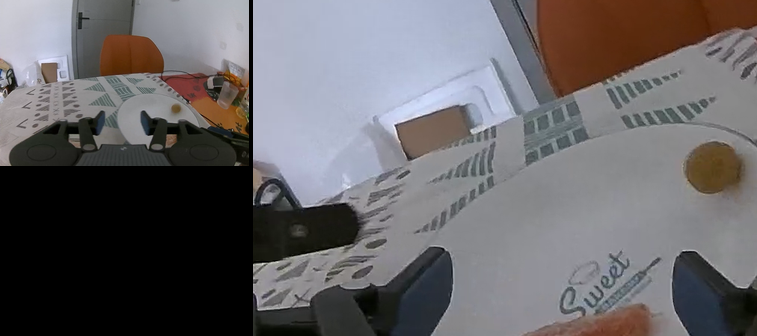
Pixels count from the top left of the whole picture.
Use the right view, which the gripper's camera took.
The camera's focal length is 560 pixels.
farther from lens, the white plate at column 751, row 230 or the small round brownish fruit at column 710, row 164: the small round brownish fruit
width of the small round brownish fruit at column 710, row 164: 31mm
